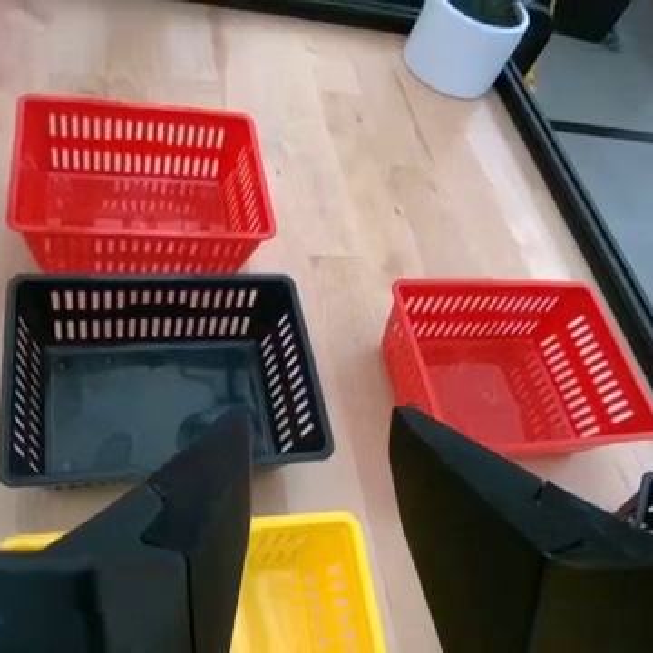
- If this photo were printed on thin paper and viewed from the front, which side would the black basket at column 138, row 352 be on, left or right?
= left
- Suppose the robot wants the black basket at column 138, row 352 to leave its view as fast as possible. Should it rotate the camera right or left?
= right
